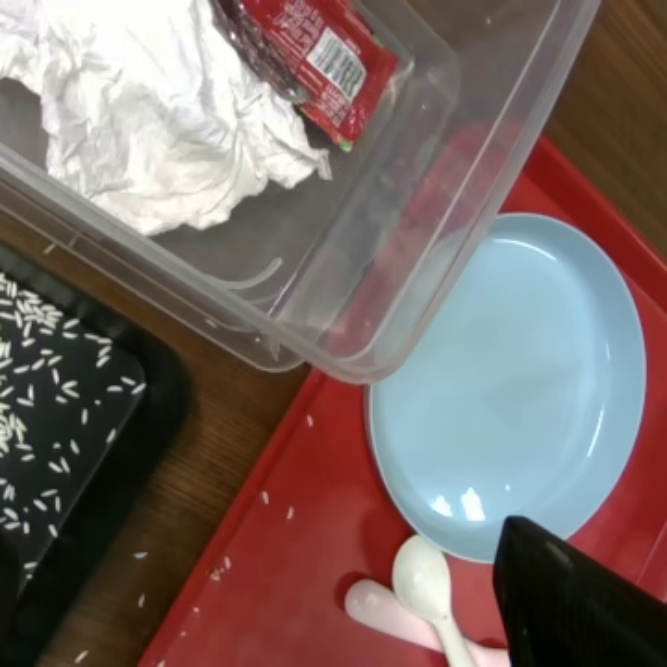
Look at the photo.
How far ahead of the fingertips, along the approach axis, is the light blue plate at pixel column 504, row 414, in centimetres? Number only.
21.3
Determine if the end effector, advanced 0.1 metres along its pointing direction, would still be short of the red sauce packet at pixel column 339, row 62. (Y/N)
Y
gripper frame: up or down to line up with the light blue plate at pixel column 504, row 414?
down
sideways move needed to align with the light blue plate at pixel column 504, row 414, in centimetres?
right: 14.0
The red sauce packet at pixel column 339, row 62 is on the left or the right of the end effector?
right
